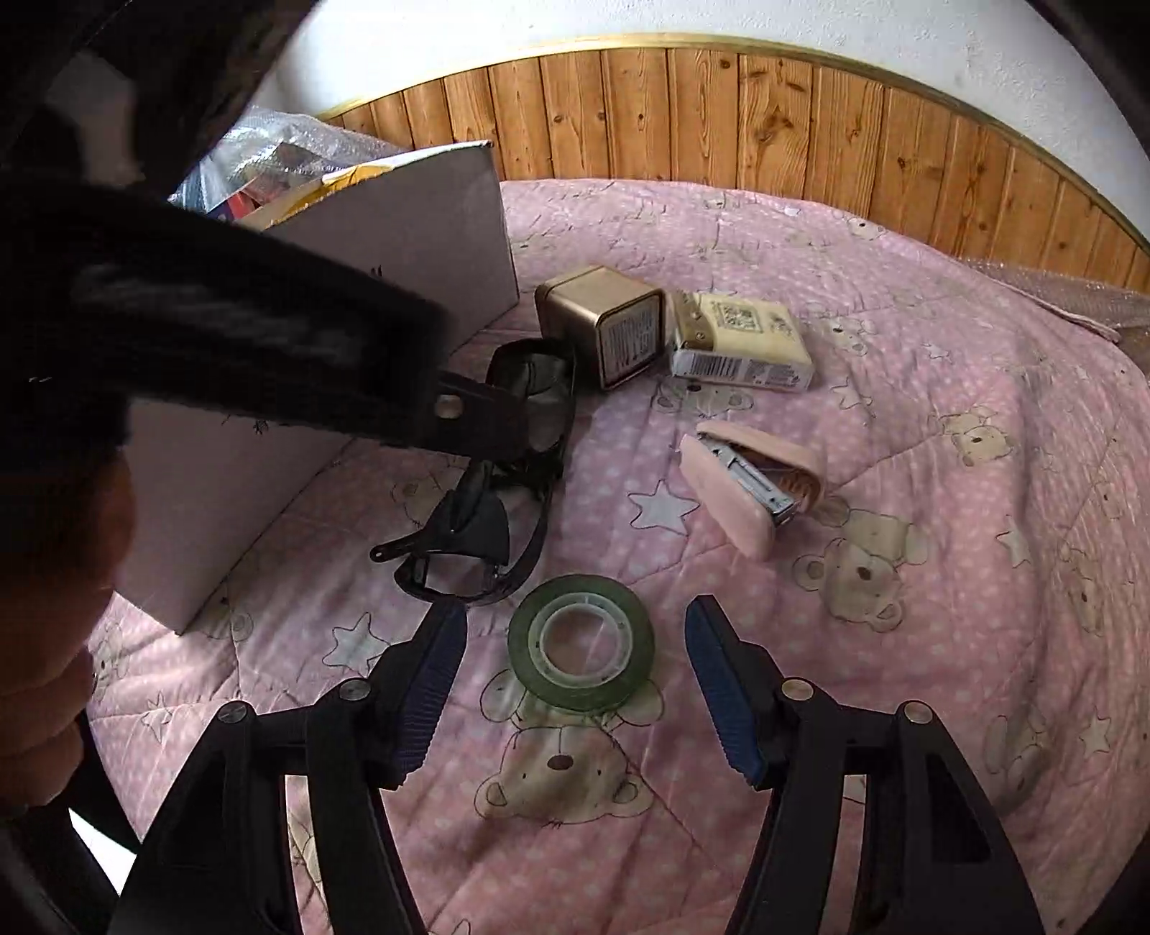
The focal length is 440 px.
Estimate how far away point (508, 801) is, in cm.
11.0
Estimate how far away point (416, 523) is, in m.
0.182
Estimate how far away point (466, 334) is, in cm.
26.3
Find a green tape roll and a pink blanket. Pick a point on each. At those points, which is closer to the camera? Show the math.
Green tape roll: at (589, 692), depth: about 12.8 cm
Pink blanket: at (948, 462), depth: about 17.1 cm
Depths: 12.8 < 17.1
Closer to the camera: green tape roll
